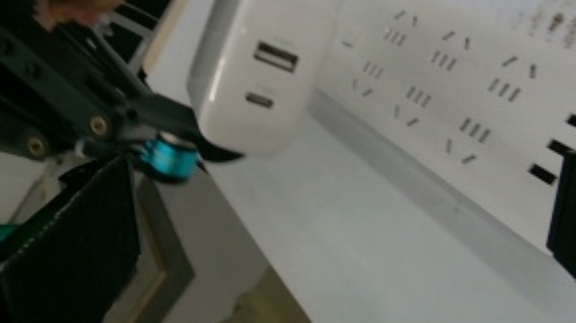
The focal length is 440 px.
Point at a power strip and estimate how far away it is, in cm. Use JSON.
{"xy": [486, 101], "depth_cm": 22.6}
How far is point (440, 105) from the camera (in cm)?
24.4
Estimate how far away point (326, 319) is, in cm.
28.6
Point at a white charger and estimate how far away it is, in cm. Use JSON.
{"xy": [263, 49], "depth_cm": 11.3}
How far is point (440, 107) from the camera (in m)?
0.244
